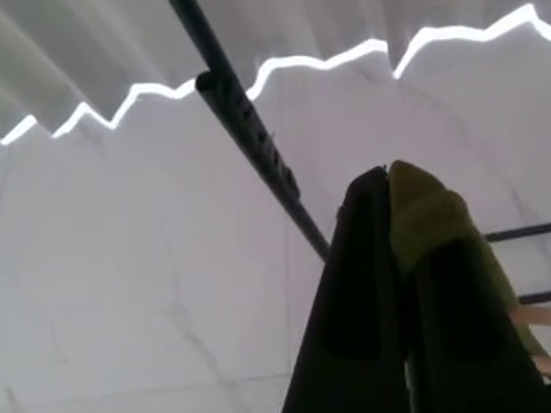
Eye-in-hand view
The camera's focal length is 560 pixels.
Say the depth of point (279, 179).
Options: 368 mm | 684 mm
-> 684 mm
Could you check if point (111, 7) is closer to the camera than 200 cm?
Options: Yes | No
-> Yes
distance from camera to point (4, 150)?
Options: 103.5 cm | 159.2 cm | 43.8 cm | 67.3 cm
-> 159.2 cm
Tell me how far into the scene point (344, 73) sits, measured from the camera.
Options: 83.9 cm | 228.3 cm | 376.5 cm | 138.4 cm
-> 138.4 cm
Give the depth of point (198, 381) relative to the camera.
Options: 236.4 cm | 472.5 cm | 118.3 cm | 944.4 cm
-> 118.3 cm
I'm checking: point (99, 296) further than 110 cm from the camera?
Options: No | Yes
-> Yes
